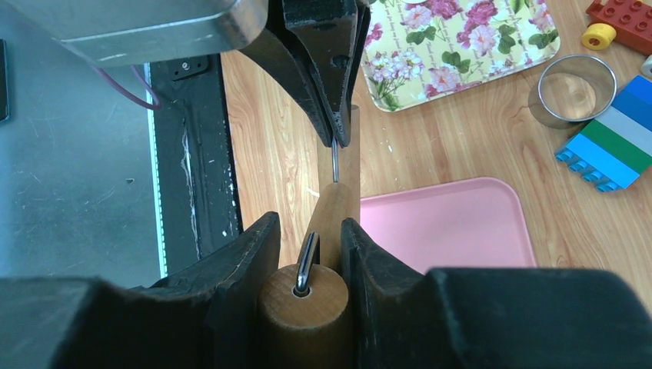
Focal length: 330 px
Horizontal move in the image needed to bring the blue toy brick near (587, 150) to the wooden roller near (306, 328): left.
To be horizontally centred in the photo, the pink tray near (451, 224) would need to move left.
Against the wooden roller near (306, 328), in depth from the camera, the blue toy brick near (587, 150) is farther.
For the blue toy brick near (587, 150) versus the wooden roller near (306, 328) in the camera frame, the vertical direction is up.
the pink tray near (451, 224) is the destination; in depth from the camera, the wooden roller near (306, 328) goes farther
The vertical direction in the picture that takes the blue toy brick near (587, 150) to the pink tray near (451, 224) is down.
